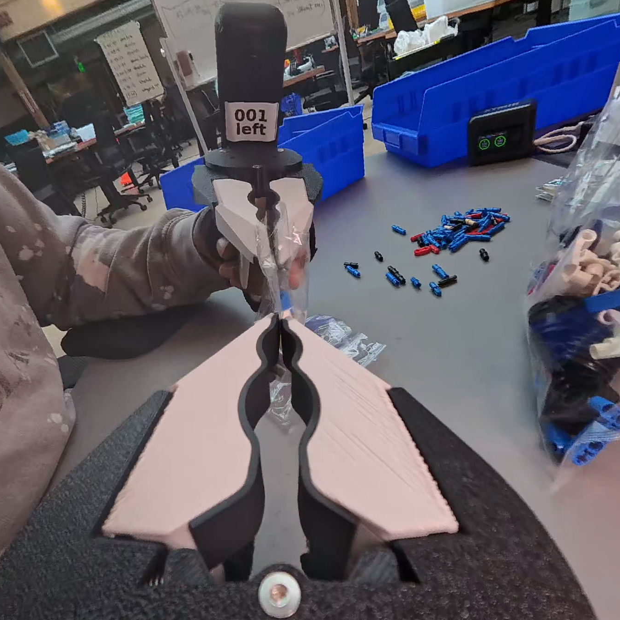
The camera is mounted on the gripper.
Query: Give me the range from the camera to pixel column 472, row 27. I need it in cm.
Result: Roughly 305.7 cm.
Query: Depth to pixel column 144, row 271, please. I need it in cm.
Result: Roughly 38.6 cm.
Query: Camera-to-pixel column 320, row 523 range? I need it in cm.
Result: Roughly 6.8 cm.
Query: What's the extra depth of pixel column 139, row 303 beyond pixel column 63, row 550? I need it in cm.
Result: Roughly 34.8 cm.
